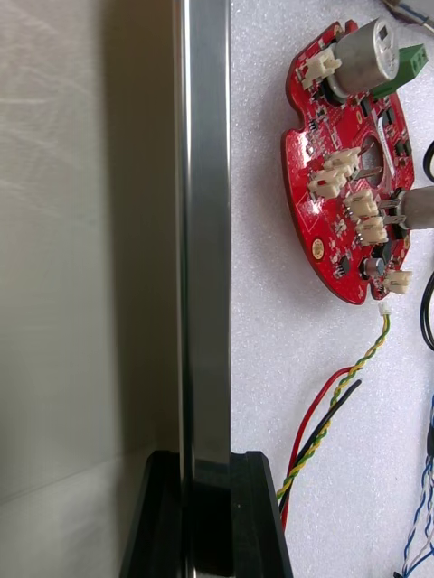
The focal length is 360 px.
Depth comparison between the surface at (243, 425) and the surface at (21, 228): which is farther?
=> the surface at (243, 425)
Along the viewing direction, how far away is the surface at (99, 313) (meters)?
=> 0.094 meters
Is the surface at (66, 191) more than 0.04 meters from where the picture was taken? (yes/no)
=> yes
